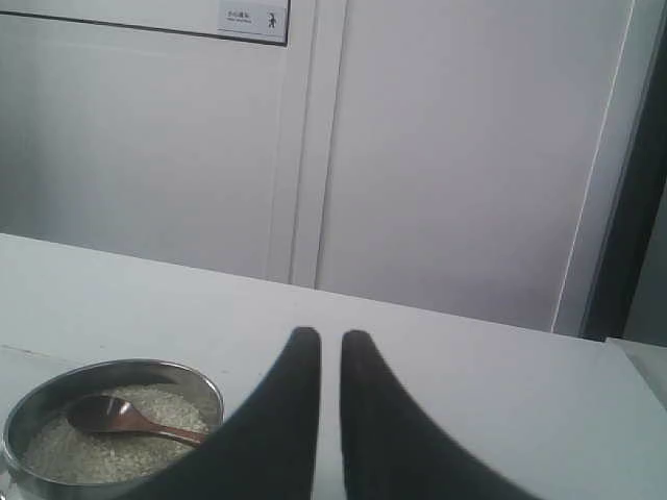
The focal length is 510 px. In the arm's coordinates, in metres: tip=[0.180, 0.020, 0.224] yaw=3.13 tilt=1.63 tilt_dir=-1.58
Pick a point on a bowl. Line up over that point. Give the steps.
Bowl: pixel (45, 401)
Where the gripper would land: below the image
Error right in the image ≈ -0.195 m
Error up in the image ≈ 0.222 m
Image right, in the arm's axes = (cos(yaw), sin(yaw)) = (cos(3.13), sin(3.13)) = (-1.000, 0.012)
Image up, in the arm's axes = (-sin(yaw), cos(yaw)) = (-0.012, -1.000)
Move = error right × image right + error up × image up = -0.195 × (-1.000, 0.012) + 0.222 × (-0.012, -1.000) = (0.192, -0.224) m
New position = tip + move = (0.180, 0.020) + (0.192, -0.224) = (0.372, -0.204) m
Length of the move = √(0.192² + (-0.224)²) = 0.295 m
Lined up already (within 0.02 m)? 0.295 ≥ 0.02, so no
